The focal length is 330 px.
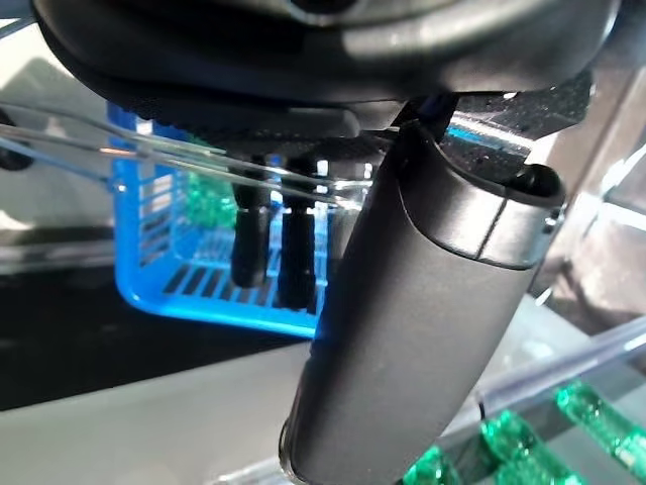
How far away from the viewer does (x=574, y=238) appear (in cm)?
101.1

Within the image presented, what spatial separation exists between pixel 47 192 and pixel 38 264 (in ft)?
0.438

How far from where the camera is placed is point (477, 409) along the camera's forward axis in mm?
416

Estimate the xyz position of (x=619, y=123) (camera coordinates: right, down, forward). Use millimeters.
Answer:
(767, -312, 859)

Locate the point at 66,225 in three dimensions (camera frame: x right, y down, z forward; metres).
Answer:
(-0.477, -0.028, 0.592)

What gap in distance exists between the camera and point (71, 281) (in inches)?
20.63

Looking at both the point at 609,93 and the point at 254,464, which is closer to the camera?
the point at 254,464

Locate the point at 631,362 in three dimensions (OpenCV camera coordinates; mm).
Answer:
(511, 205, 551)

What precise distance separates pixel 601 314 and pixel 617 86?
0.668 m

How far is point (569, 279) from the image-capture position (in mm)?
1088

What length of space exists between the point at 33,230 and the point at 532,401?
84.7 cm

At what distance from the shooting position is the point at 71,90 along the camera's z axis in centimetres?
50.1

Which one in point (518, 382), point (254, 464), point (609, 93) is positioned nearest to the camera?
point (254, 464)

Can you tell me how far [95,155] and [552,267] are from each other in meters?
1.240

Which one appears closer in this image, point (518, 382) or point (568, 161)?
point (518, 382)

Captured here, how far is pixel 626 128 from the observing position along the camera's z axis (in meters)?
0.846

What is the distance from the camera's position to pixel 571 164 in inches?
38.18

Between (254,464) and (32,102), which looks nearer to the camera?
(254,464)

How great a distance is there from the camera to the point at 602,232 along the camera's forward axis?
102.8 cm

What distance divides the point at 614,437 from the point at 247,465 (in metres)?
0.496

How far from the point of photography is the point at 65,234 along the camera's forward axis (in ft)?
1.960

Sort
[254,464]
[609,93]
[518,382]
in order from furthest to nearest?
[609,93]
[518,382]
[254,464]

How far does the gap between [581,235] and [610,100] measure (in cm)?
39.0
